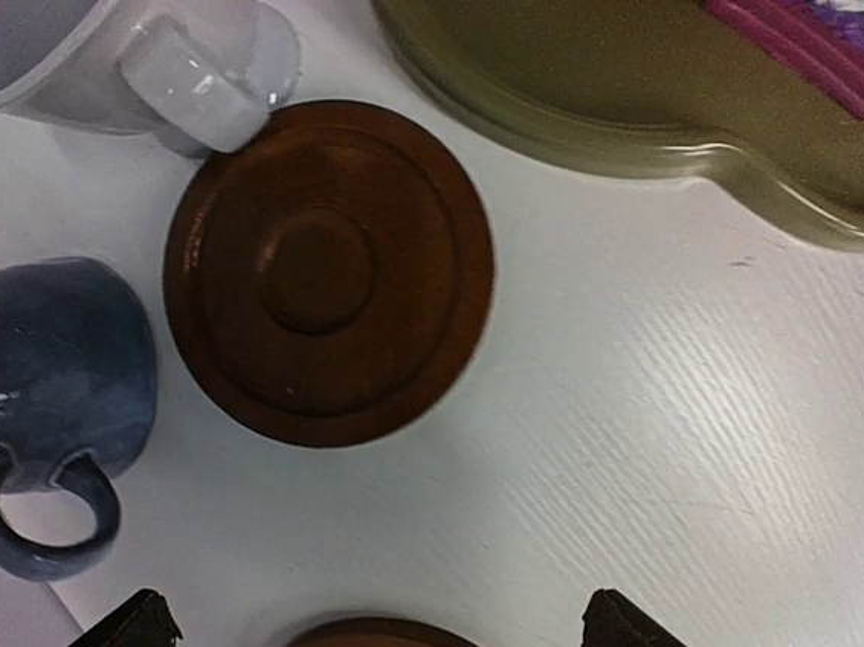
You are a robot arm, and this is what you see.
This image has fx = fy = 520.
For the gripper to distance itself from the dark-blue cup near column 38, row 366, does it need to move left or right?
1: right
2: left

1

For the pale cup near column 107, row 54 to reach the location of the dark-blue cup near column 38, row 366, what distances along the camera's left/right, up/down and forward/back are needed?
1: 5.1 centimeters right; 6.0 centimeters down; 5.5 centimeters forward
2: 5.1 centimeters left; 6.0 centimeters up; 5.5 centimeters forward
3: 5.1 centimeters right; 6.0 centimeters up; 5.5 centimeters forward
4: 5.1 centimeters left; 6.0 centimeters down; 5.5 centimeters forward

4

